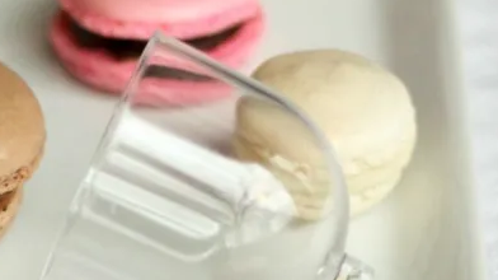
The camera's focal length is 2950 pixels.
The clear plastic dome at 205,210 lies at roughly fifty-six centimetres from the camera.
The camera depth at the surface at 295,203 is fifty-five centimetres.
The surface at 73,148 sits sixty-one centimetres from the camera.
As far as I can tell, the surface at 70,124 is sixty-two centimetres from the camera.
The surface at 329,218 sits fifty-six centimetres from the camera.
